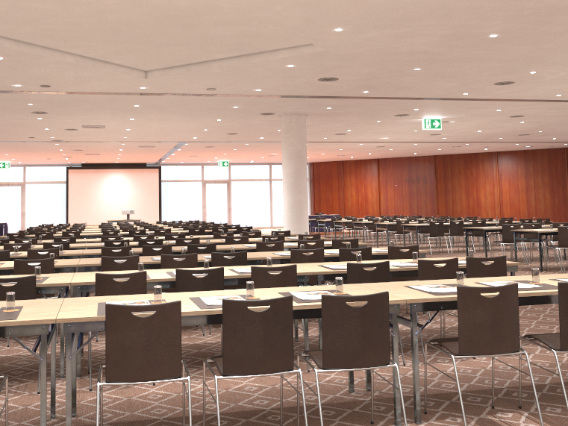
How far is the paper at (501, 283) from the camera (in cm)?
508.8
